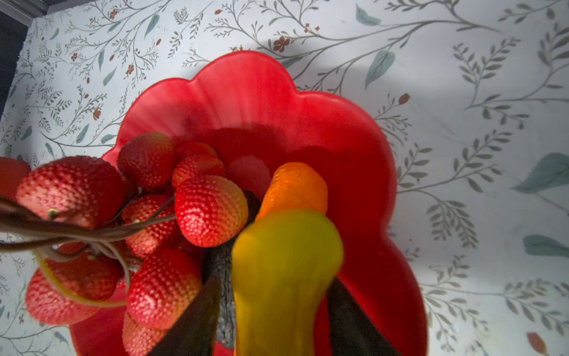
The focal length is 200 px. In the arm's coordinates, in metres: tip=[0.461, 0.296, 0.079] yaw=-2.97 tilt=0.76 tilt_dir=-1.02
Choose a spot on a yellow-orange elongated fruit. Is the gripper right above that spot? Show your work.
Yellow-orange elongated fruit: pixel (287, 250)
Spot straight below the gripper: (272, 287)
Offset right in the picture ≈ 0.011 m
Offset up in the picture ≈ 0.017 m
Picture right, in the arm's axes = (cos(yaw), sin(yaw)) = (cos(-2.97), sin(-2.97)) = (-0.985, -0.171)
Picture up, in the arm's axes = (-sin(yaw), cos(yaw)) = (0.171, -0.985)
Move = offset right · picture right + offset up · picture up = 0.011 · (-0.985, -0.171) + 0.017 · (0.171, -0.985) = (-0.008, -0.019) m
New position = tip + move = (0.461, 0.296) + (-0.008, -0.019) = (0.453, 0.277) m
Length of the move = √((-0.008)² + (-0.019)²) = 0.021 m
Lined up (within 0.02 m)? 0.021 ≥ 0.02, so no
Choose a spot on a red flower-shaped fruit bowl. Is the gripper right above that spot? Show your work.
Red flower-shaped fruit bowl: pixel (240, 109)
Spot straight below the gripper: (272, 287)
Offset right in the picture ≈ -0.039 m
Offset up in the picture ≈ 0.111 m
Picture right, in the arm's axes = (cos(yaw), sin(yaw)) = (cos(-2.97), sin(-2.97)) = (-0.985, -0.171)
Picture up, in the arm's axes = (-sin(yaw), cos(yaw)) = (0.171, -0.985)
Move = offset right · picture right + offset up · picture up = -0.039 · (-0.985, -0.171) + 0.111 · (0.171, -0.985) = (0.057, -0.103) m
New position = tip + move = (0.461, 0.296) + (0.057, -0.103) = (0.518, 0.193) m
Length of the move = √(0.057² + (-0.103)²) = 0.118 m
Lined up (within 0.02 m)? 0.118 ≥ 0.02, so no
